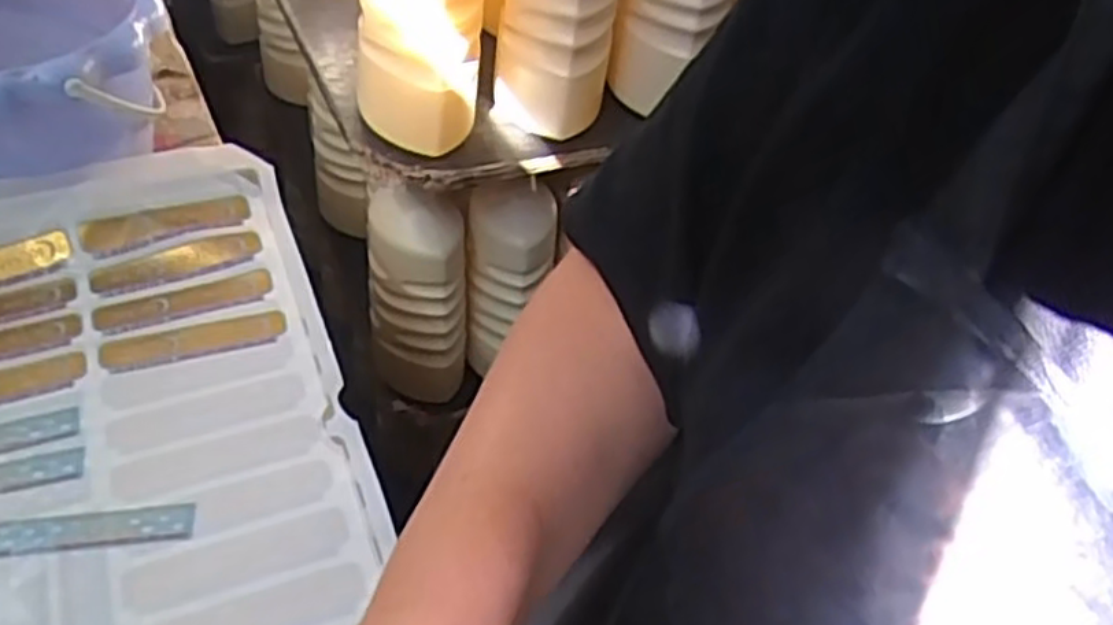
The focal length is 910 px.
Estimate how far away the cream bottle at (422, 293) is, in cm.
74.9
